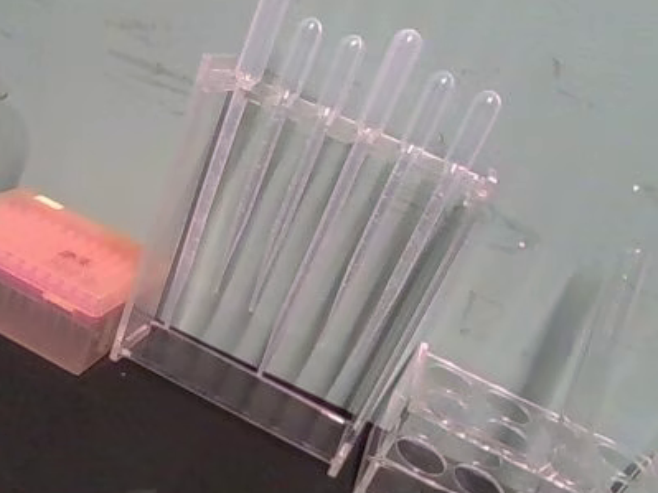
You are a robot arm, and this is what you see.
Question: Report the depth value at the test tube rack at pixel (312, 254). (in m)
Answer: Approx. 0.41 metres

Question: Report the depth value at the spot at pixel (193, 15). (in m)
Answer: Approx. 0.39 metres

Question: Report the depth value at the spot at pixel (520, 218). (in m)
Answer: Approx. 0.38 metres

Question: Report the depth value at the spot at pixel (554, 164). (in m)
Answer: Approx. 0.37 metres

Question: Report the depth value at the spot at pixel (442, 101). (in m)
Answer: Approx. 0.37 metres

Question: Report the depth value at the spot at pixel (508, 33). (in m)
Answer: Approx. 0.36 metres

